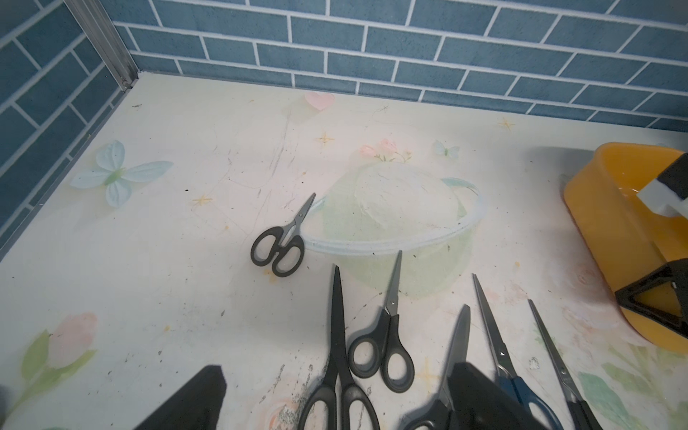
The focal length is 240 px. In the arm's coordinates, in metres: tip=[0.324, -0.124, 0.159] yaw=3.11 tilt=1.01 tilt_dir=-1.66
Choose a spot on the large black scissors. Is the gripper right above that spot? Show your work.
Large black scissors: at (323, 395)
Going straight down, the gripper lands at: (319, 375)
Offset right in the image ≈ 0.003 m
Offset up in the image ≈ -0.014 m
Image right, in the arm's axes = (cos(yaw), sin(yaw)) = (cos(3.11), sin(3.11)) = (-1.000, 0.032)
Image up, in the arm's axes = (-sin(yaw), cos(yaw)) = (-0.032, -1.000)
Move = offset right * image right + offset up * image up = 0.003 * (-1.000, 0.032) + (-0.014) * (-0.032, -1.000) = (-0.003, 0.014) m
New position = tip + move = (0.324, -0.124) + (-0.003, 0.014) = (0.321, -0.110) m
Length of the move = sqrt((-0.003)^2 + 0.014^2) = 0.014 m
Lined up (within 0.02 m)? 0.014 < 0.02, so yes
